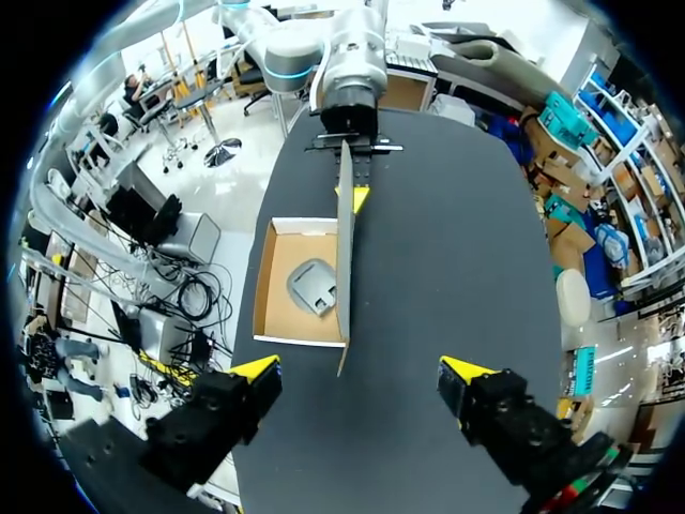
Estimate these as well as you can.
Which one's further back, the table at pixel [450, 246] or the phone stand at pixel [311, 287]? The table
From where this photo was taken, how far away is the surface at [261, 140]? 153.9 cm
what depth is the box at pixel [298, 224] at 36.5 cm
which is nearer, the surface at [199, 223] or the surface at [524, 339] The surface at [524, 339]
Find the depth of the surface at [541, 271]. 40.7 cm
